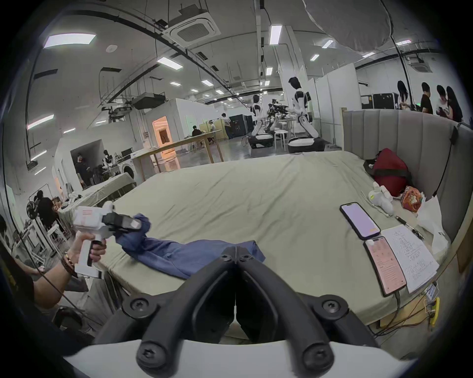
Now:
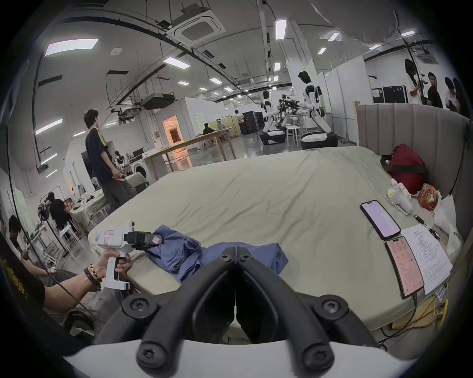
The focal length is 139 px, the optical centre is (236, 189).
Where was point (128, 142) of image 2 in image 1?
[117, 141]
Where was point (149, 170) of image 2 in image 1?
[137, 170]
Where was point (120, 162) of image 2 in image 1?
[108, 161]
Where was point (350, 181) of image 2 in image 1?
[332, 184]
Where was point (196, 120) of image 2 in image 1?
[186, 122]
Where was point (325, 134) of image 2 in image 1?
[312, 139]
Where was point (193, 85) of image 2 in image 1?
[185, 86]
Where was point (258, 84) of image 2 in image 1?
[249, 87]
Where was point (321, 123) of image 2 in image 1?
[309, 128]
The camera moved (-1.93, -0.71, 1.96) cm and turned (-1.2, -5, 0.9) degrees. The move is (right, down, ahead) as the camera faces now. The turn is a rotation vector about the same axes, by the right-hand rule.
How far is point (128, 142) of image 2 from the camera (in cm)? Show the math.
In image 1: (117, 141)
Lens distortion: too large to triangulate
Estimated depth ≈ 564.4 cm
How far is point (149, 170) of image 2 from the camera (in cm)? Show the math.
In image 1: (137, 170)
Lens distortion: too large to triangulate
Estimated depth ≈ 253.7 cm
